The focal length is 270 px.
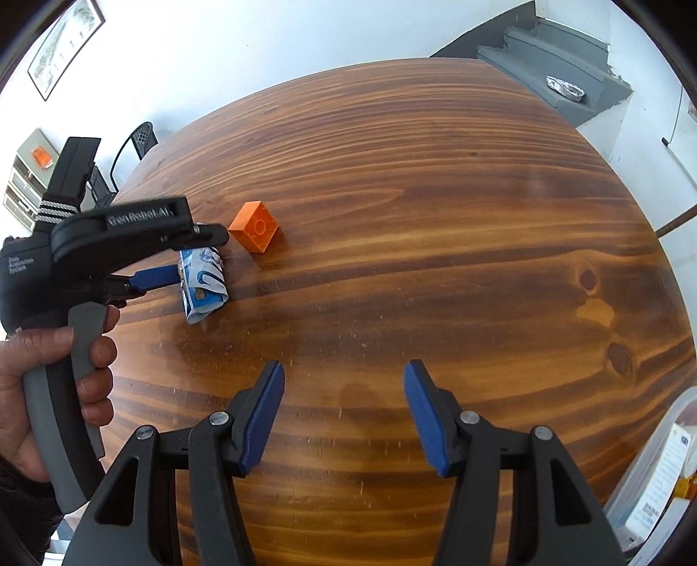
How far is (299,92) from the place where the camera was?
1.311 ft

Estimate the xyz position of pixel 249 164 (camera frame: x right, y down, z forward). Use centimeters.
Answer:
(-12.0, -17.0, 29.6)

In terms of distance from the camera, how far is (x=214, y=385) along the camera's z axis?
0.553 ft

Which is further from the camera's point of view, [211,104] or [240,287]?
[211,104]

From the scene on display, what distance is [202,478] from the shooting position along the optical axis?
4.8 centimetres

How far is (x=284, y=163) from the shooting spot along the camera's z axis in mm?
272

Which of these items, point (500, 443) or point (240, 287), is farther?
point (240, 287)

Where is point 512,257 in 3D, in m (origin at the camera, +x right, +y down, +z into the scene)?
(0.117, -0.028, 0.158)

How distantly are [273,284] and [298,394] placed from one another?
0.083 m

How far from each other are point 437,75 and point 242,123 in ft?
1.200

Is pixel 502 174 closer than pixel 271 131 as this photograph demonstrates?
Yes

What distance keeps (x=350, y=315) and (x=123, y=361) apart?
244 millimetres

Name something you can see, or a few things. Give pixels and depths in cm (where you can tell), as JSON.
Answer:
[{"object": "foil dish", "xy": [565, 87]}, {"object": "clear plastic container", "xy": [654, 469]}, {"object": "wrapper", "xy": [202, 278], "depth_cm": 18.5}, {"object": "brick", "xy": [256, 227], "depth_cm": 19.6}]

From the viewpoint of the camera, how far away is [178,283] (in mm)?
226

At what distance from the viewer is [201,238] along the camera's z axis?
6.45 inches

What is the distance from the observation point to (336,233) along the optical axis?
0.203 meters

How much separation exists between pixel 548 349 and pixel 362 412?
0.120 meters

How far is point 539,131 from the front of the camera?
0.216 m
